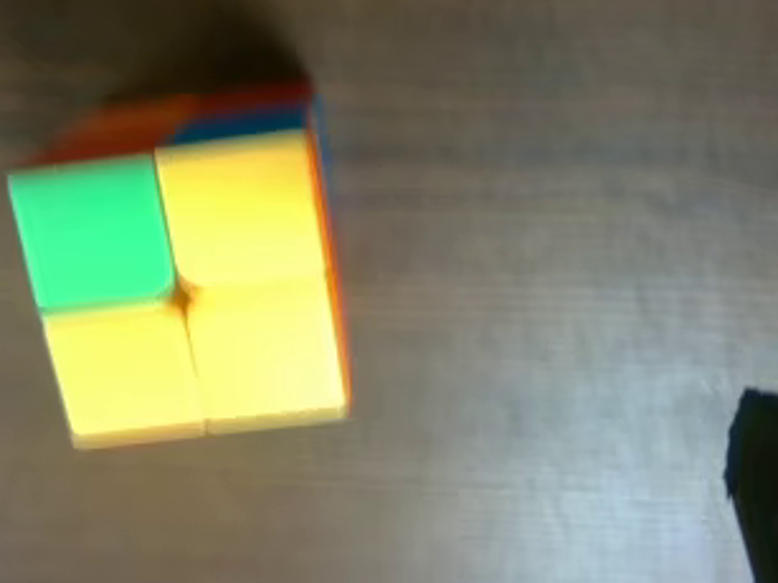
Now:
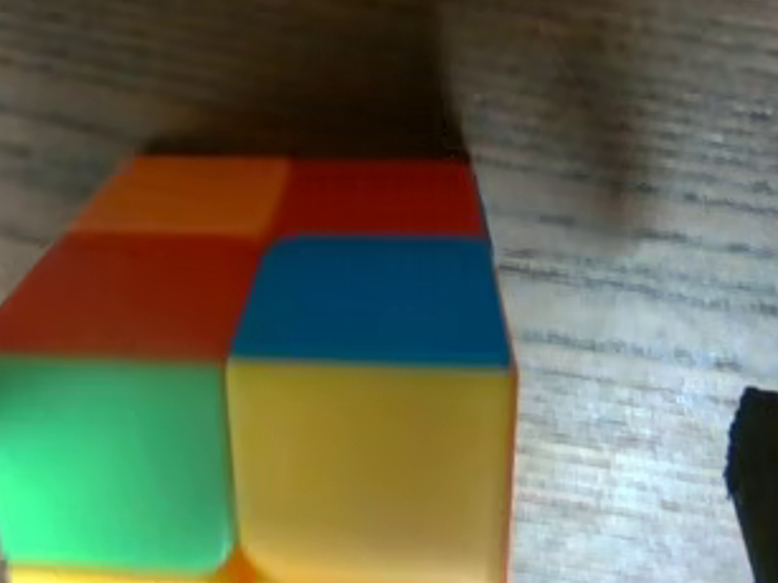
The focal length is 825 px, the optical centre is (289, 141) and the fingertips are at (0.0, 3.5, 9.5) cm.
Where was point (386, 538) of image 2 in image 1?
[260, 248]
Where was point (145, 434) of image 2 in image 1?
[116, 206]
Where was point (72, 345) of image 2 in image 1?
[72, 158]
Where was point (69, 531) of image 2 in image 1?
[78, 281]
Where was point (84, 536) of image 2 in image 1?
[87, 283]
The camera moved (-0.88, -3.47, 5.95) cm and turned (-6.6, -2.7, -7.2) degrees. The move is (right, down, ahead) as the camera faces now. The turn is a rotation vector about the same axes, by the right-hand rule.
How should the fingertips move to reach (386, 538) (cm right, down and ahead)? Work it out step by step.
In image 1: (260, 248)
Lens distortion: small
Corrected for the turn = (260, 248) rotated by (6.6, 2.7, 7.2) degrees = (292, 151)
Disparity in y = 151 − 538 = -387 px
Pixels from centre = 151 − 141 = 10 px
Depth = (focal length × move down − pixels from centre × move ahead) ÷ disparity = (825 × (-3.47) − 10 × 5.95) ÷ (-387) = (-2862.75 − 59.5) ÷ (-387) = -2922.25 ÷ (-387) = 7.6 cm
Right of the camera = (x − centre x) × depth ÷ focal length = (386 − 289) × 7.6 ÷ 825 = 0.9 cm
Down from the camera = (y − centre y) × depth ÷ focal length = (538 − 141) × 7.6 ÷ 825 = 3.7 cm
Offset = (right, down, depth) − fingertips = (0.9, 3.7, 7.6) − (0.0, 3.5, 9.5) = (0.9, 0.2, -1.9) cm
Between the fingers? yes
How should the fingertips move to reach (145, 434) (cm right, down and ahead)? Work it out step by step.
In image 1: (116, 206)
Lens distortion: small
Corrected for the turn = (116, 206) rotated by (6.6, 2.7, 7.2) degrees = (156, 91)
Disparity in y = 91 − 434 = -343 px
Pixels from centre = 91 − 141 = -50 px
Depth = (focal length × move down − pixels from centre × move ahead) ÷ disparity = (825 × (-3.47) − (-50) × 5.95) ÷ (-343) = (-2862.75 − (-297.5)) ÷ (-343) = -2565.25 ÷ (-343) = 7.5 cm
Right of the camera = (x − centre x) × depth ÷ focal length = (145 − 289) × 7.5 ÷ 825 = -1.3 cm
Down from the camera = (y − centre y) × depth ÷ focal length = (434 − 141) × 7.5 ÷ 825 = 2.7 cm
Offset = (right, down, depth) − fingertips = (-1.3, 2.7, 7.5) − (0.0, 3.5, 9.5) = (-1.3, -0.8, -2.0) cm
Between the fingers? maybe
